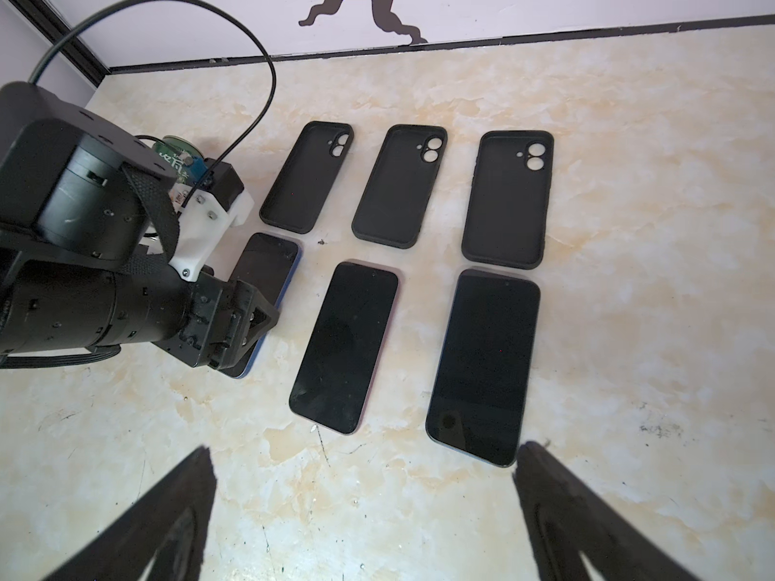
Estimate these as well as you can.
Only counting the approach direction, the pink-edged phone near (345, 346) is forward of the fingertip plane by 18.7 cm.
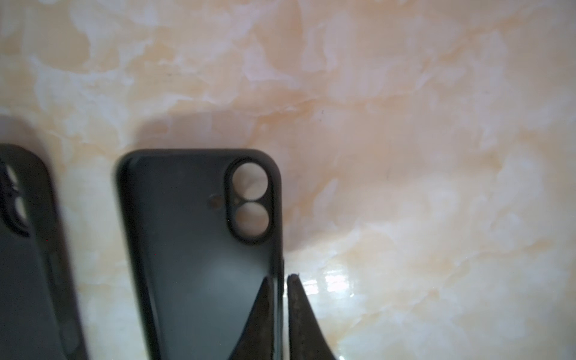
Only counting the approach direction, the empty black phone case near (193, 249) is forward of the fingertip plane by 1.6 cm.
